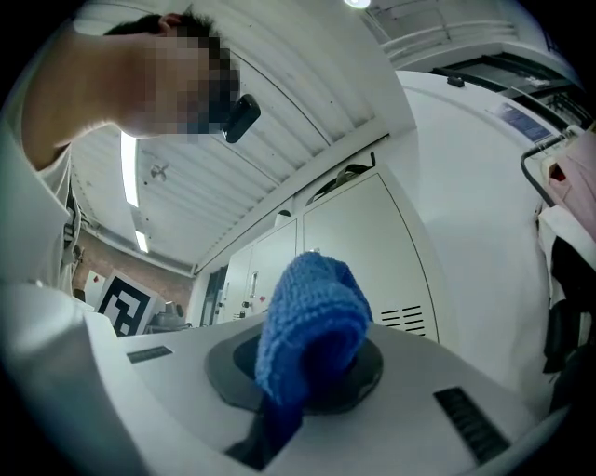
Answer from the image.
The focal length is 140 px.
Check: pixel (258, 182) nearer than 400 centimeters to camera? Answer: yes
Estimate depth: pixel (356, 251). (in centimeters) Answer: 29.5 centimeters
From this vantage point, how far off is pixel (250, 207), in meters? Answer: 1.985 meters
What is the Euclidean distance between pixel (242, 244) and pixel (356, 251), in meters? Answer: 2.201 meters
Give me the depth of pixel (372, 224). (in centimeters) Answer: 29.2 centimeters
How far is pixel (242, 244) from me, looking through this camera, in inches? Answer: 87.4 inches
